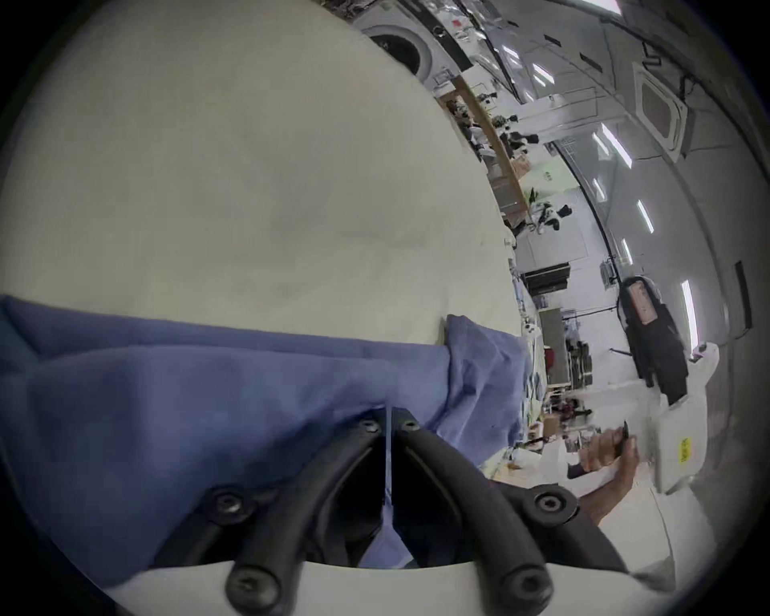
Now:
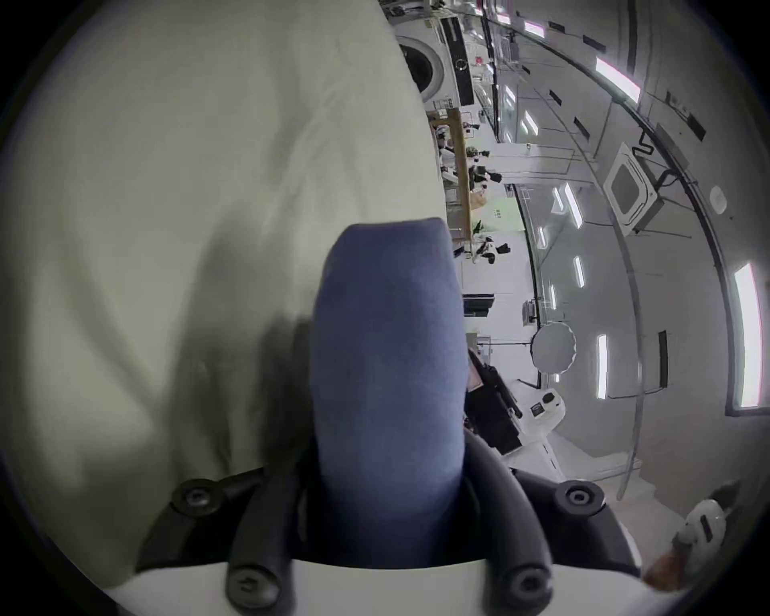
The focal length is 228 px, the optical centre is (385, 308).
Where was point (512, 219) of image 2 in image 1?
[564, 178]
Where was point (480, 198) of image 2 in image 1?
[524, 163]
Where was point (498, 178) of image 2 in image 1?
[536, 139]
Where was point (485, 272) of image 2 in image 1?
[553, 241]
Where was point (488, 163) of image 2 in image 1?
[520, 127]
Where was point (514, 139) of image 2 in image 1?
[535, 96]
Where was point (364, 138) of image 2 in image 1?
[299, 118]
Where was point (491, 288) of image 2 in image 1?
[564, 257]
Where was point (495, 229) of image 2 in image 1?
[550, 193]
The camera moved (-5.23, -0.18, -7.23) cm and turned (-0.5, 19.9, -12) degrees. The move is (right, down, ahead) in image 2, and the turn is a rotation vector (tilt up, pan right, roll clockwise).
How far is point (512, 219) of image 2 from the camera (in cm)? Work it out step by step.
In image 1: (564, 178)
Lens distortion: too large to triangulate
Depth: about 462.1 cm
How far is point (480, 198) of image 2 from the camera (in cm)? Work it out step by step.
In image 1: (524, 163)
Lens distortion: too large to triangulate
Depth: about 239.5 cm
